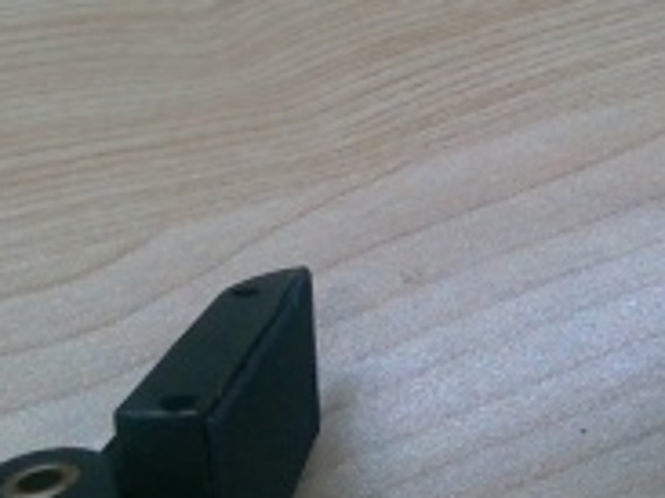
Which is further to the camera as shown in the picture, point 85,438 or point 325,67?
point 325,67

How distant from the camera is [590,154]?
12.9cm

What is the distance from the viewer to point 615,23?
0.143 metres

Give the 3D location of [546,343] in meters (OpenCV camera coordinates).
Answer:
(0.032, 0.014, 0.112)

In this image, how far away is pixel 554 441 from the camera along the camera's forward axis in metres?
0.104

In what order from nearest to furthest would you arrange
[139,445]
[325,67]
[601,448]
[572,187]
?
[139,445]
[601,448]
[572,187]
[325,67]

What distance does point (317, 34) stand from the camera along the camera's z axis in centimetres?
15.1

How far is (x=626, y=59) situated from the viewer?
0.139 metres

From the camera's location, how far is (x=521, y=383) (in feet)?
0.359

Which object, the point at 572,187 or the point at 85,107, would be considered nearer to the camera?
the point at 572,187

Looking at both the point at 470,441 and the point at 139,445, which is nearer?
the point at 139,445

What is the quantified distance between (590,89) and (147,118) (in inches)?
3.07

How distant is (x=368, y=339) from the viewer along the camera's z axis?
0.383 feet

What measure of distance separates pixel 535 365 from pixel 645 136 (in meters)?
0.047

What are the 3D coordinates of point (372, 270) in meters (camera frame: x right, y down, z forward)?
(0.007, 0.003, 0.123)

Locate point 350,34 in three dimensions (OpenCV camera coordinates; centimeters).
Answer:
(0.4, -4.0, 15.0)

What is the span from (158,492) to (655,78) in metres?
0.111

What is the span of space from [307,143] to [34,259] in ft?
0.153

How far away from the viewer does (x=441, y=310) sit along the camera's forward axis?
4.63 inches

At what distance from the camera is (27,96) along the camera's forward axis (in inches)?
5.99

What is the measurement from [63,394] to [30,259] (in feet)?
0.081

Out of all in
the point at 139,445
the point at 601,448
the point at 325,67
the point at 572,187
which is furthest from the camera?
the point at 325,67

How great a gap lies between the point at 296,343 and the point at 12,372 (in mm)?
55
